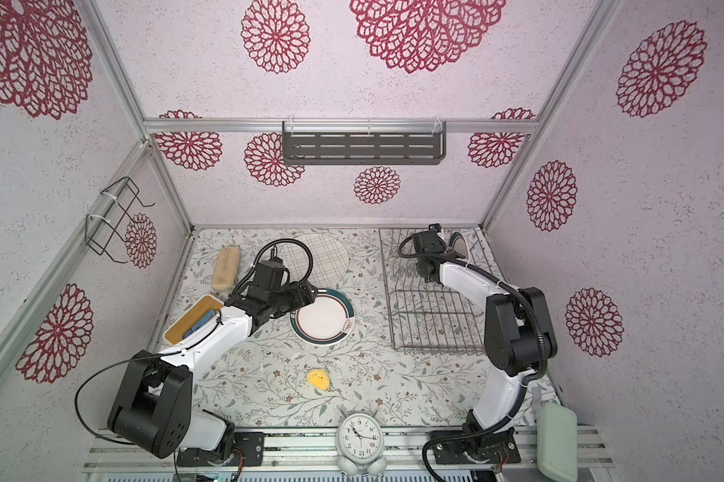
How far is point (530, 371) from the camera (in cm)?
54.7
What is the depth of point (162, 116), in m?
0.93
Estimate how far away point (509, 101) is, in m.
0.91
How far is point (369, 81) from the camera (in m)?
0.86
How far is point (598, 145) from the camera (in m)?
0.77
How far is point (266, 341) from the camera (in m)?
0.94
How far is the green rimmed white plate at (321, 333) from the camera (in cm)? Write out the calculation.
Physical size ≈ 15.5 cm
Opposite edges: (295, 333), (347, 333)
Size in the image = 347 − 295 = 52 px
Focal length ≈ 310 px
Distance from the camera = focal length × physical size ÷ size in the image = 310 × 15.5 ÷ 52 = 92.4 cm
